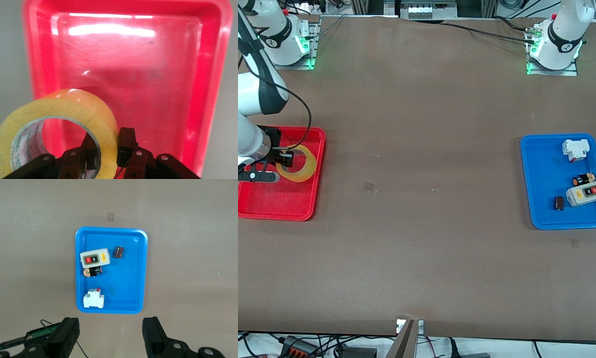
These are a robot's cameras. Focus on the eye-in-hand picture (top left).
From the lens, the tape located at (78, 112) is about 11.8 cm away.
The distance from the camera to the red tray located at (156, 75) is 23.0 cm.
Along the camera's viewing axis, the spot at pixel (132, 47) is 21.8 cm out.
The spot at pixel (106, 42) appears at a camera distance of 21.4 cm.
